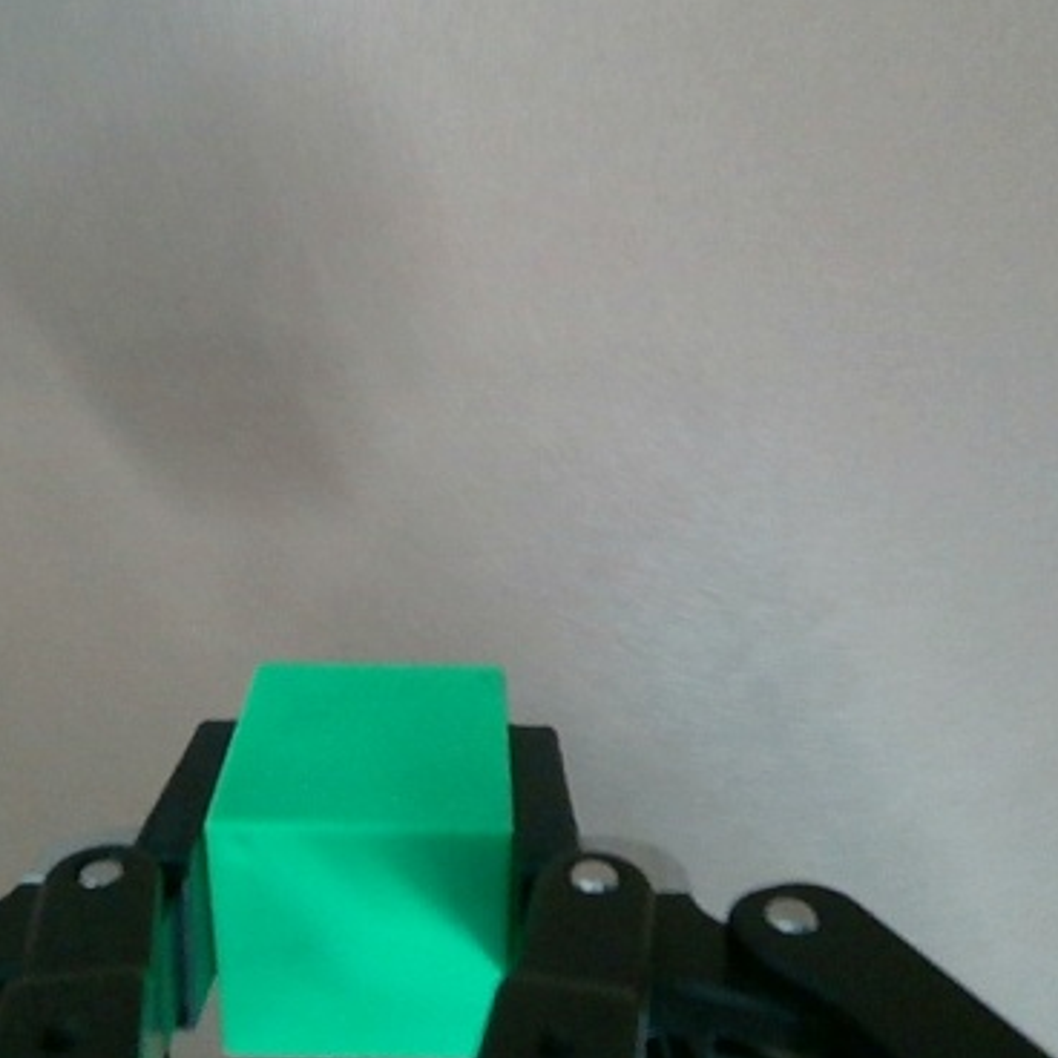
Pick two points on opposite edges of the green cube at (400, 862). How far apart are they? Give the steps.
True size ≈ 3.4 cm
Edge pixels: (208, 862), (510, 862)
Apparent size = 510 − 208 = 302 px
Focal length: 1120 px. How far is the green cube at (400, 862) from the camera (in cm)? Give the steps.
Distance from the camera = focal length × true size ÷ apparent size = 1120 × 3.4 ÷ 302 = 12.6 cm
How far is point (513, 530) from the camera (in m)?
0.247
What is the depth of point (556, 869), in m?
0.118
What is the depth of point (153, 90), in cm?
22.7
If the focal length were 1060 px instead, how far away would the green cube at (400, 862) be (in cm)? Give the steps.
Distance from the camera = focal length × true size ÷ apparent size = 1060 × 3.4 ÷ 302 = 11.9 cm
